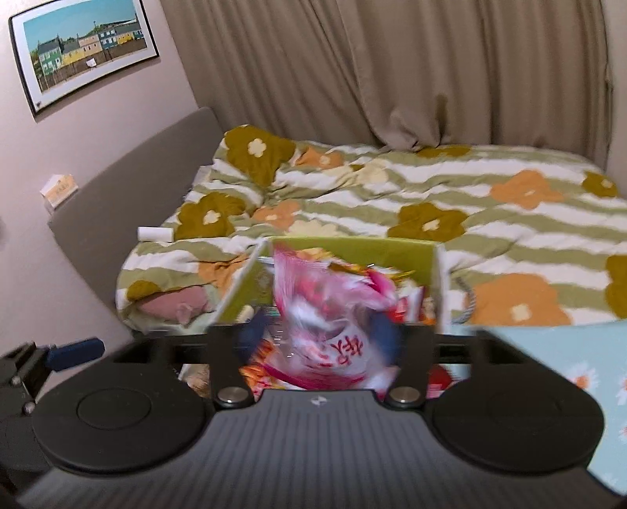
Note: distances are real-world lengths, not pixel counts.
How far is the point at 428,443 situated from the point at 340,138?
1.53 meters

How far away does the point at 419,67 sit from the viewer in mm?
1024

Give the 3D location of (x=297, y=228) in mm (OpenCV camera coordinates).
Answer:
(-65, -43, 949)

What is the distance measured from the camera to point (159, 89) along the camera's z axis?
3.975 ft

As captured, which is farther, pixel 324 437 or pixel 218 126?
pixel 218 126

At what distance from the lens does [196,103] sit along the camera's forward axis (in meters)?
1.48

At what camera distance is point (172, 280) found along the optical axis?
2.608ft

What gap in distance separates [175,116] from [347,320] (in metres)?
1.62

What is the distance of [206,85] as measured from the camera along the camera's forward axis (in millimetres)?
1388

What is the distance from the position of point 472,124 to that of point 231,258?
45.59 inches

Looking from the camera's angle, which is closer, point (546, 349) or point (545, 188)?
point (546, 349)

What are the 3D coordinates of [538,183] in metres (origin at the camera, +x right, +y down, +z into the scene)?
(0.776, -0.206, 0.792)

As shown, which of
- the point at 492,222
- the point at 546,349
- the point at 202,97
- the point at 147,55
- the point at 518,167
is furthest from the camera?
the point at 202,97

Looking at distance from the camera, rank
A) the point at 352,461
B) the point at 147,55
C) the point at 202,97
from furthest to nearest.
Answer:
the point at 202,97 > the point at 147,55 > the point at 352,461

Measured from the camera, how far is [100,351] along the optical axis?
173mm

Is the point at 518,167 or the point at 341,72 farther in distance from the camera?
the point at 341,72

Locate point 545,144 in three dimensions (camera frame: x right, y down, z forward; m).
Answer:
(1.080, -0.463, 1.010)

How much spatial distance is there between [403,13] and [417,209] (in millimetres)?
830

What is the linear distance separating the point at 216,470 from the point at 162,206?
1.33 metres

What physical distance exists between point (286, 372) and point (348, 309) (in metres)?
0.04

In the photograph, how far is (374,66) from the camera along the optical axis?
1.05 meters

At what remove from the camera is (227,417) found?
0.05 meters

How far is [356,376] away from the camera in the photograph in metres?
0.11
